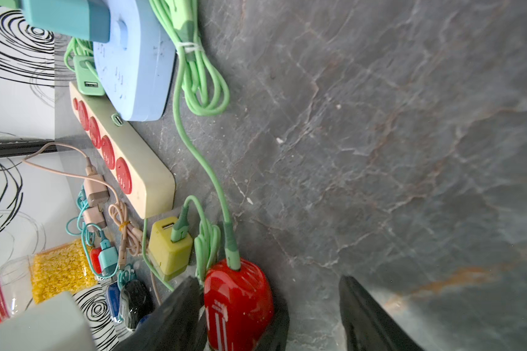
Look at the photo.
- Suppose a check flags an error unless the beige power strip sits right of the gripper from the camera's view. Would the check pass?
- No
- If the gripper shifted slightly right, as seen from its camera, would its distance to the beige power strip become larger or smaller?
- Larger
